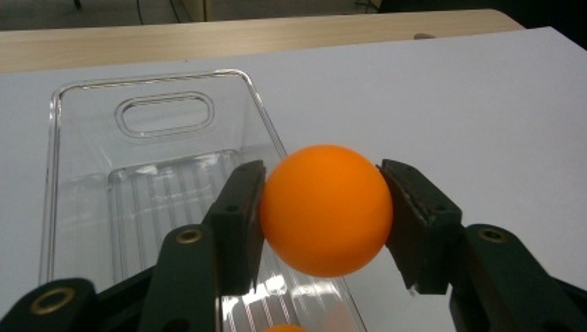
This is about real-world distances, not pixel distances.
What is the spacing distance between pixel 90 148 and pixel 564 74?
1.863 feet

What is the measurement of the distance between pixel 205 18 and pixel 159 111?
1394 mm

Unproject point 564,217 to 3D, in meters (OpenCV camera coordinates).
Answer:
(0.235, 0.045, 0.259)

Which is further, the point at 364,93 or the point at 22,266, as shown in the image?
the point at 364,93

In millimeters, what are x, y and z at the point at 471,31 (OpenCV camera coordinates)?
(300, -229, 504)

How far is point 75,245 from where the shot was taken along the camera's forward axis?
177 mm

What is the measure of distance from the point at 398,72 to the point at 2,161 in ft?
1.185

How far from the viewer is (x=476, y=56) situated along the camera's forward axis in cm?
40.1

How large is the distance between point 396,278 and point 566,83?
408mm

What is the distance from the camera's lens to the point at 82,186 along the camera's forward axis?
19.7 cm

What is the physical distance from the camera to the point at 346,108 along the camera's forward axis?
292 mm

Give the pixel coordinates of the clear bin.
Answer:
[83,130]

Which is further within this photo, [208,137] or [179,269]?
[208,137]

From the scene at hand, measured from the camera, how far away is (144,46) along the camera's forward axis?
0.328m

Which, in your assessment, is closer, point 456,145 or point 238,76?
point 238,76

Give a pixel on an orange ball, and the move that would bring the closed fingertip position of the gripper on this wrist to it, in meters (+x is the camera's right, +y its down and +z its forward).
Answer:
(323,209), offset (-0.003, 0.002, -0.046)

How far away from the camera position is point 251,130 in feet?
0.645

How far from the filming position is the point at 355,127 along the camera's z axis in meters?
0.279

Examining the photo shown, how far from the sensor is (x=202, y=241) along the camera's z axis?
0.065 m
